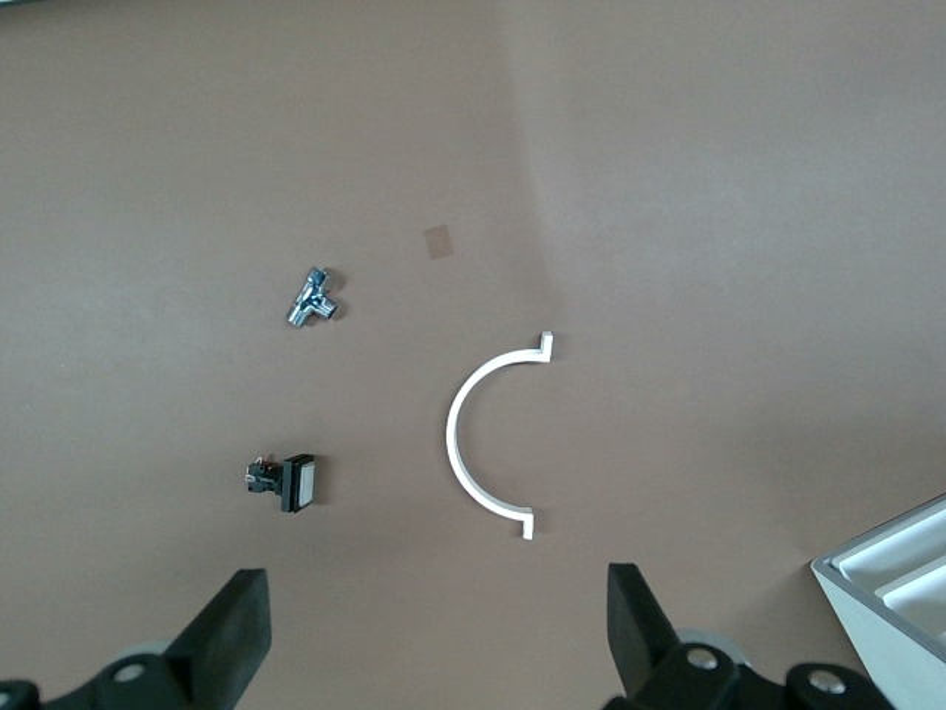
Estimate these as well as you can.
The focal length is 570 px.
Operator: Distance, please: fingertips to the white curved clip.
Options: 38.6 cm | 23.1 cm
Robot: 38.6 cm
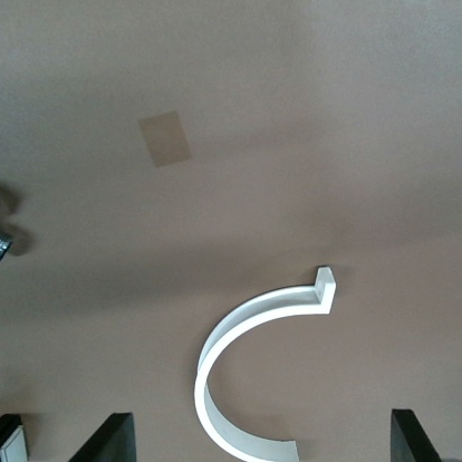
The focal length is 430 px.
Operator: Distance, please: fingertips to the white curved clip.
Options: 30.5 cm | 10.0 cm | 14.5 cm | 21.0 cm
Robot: 14.5 cm
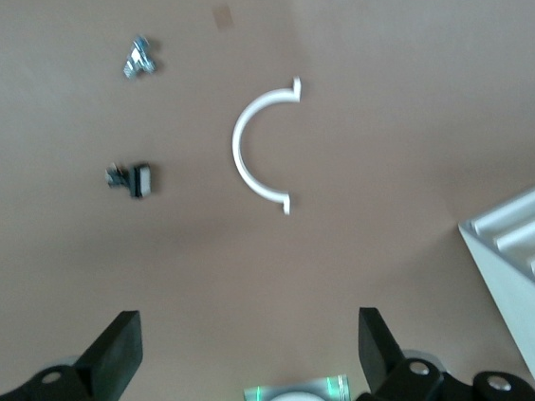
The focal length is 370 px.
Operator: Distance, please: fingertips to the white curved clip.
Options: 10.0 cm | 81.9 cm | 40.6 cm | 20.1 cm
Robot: 40.6 cm
